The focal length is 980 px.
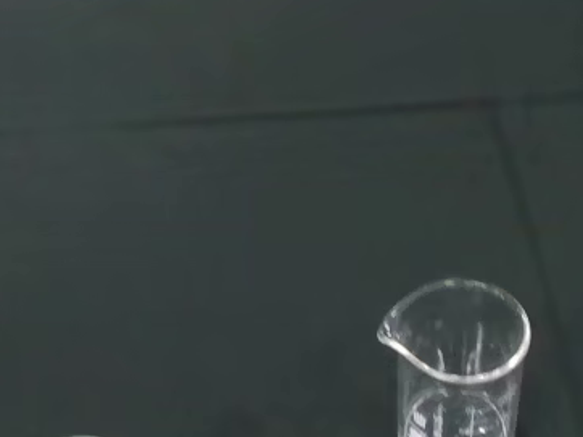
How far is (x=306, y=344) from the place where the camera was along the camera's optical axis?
60.9 cm

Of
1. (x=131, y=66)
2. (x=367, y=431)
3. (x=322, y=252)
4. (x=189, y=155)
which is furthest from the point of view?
(x=131, y=66)

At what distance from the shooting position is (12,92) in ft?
2.70

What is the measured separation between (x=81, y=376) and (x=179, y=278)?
0.299ft

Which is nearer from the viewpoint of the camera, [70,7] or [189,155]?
[189,155]

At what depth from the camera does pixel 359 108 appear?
77.9cm

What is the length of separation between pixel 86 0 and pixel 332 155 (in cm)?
32.8

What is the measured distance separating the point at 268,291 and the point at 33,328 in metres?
0.15

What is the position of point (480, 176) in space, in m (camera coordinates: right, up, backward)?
(0.138, 0.030, -0.711)

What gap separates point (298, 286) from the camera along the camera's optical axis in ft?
2.12

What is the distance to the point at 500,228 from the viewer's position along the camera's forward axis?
671 millimetres

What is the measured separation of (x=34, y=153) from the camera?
763 millimetres

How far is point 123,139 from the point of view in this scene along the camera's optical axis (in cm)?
77.0

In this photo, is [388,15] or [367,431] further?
[388,15]

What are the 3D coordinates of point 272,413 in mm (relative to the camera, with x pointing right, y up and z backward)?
(-10, -112, -575)

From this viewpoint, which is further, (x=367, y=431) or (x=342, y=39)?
(x=342, y=39)

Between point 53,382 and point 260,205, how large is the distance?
18.7 cm

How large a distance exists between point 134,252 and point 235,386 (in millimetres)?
138

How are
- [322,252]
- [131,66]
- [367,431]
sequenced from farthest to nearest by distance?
[131,66]
[322,252]
[367,431]

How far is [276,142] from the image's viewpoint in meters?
0.75

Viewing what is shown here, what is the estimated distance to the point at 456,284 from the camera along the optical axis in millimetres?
507

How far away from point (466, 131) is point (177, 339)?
0.28 metres

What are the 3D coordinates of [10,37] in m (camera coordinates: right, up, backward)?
(-0.247, 0.160, -0.886)
